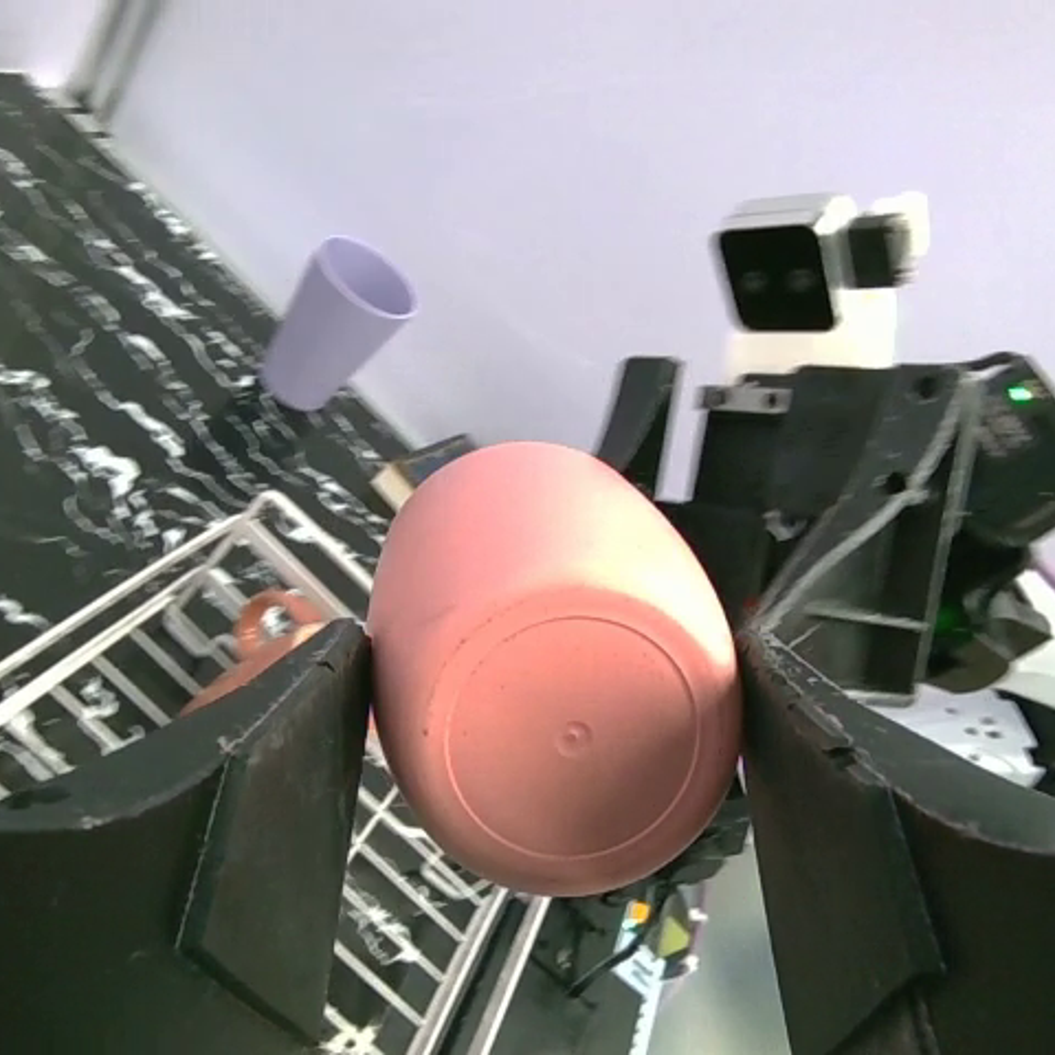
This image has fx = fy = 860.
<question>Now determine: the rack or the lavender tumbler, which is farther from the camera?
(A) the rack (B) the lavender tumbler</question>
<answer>B</answer>
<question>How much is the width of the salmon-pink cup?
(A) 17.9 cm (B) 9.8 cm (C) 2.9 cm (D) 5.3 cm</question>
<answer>D</answer>
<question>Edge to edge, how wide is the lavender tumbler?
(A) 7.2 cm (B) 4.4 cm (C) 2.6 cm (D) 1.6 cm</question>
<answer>A</answer>
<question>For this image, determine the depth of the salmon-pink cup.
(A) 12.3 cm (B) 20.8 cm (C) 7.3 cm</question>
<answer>A</answer>
